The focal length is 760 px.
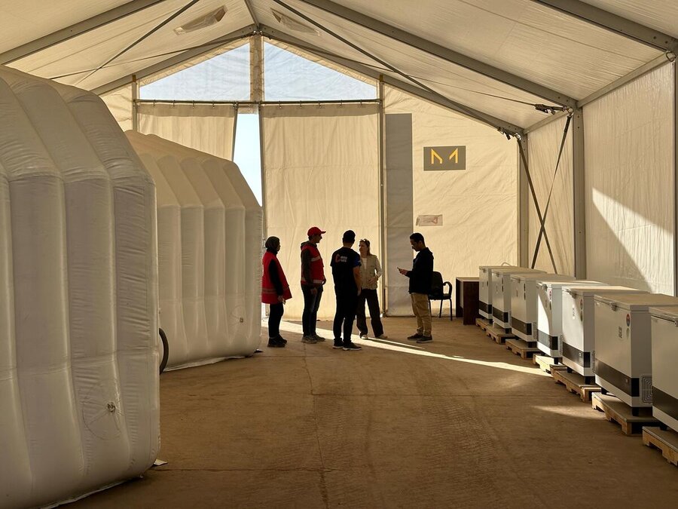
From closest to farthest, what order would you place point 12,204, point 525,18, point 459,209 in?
1. point 12,204
2. point 525,18
3. point 459,209

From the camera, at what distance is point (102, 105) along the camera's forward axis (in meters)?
5.46

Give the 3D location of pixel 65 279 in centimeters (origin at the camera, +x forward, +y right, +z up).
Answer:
(469, -168, -15)

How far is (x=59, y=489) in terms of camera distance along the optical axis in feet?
15.0

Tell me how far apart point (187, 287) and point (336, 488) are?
499cm

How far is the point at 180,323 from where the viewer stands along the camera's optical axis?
9.40m

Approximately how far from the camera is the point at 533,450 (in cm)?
588

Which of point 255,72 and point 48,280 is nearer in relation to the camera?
point 48,280

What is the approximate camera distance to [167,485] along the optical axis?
200 inches

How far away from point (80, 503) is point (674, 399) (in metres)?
4.09

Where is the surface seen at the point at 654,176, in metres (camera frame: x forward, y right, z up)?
(8.60, 3.55, 0.88)

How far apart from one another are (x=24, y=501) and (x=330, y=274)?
1155 cm

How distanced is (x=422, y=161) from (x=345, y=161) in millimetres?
1597

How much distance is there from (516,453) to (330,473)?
4.88ft

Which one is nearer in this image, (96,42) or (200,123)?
(96,42)

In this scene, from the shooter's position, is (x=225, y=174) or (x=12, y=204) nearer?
(x=12, y=204)

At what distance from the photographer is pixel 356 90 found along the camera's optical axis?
630 inches

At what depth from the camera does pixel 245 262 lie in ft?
34.4

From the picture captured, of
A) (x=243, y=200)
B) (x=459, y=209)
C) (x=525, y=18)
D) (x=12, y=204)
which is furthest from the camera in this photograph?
(x=459, y=209)

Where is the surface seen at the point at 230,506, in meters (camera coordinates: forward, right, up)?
(4.66, -0.66, -1.54)

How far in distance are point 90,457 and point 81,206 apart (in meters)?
1.56

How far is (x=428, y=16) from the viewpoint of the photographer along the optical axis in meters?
10.1

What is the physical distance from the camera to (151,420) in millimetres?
5148
